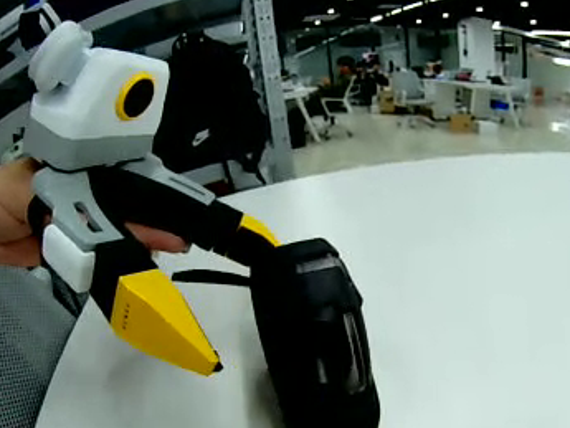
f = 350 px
Relative to the camera, is the spot at pixel <483, 10> nearer than the case located at <316, 346>? Answer yes or no. Answer: no
what depth is the spot at pixel <182, 404> at
[m] A rough figure will do. Answer: Estimated at 0.2 meters.
how far past the spot at pixel <567, 285> is the spot at pixel <341, 55>, depth-wise
[m] A rough figure will do. Answer: Approximately 5.4 meters.
Say the depth of the spot at pixel <95, 423>. [m] A rough figure will do. Answer: 0.2 meters, roughly.
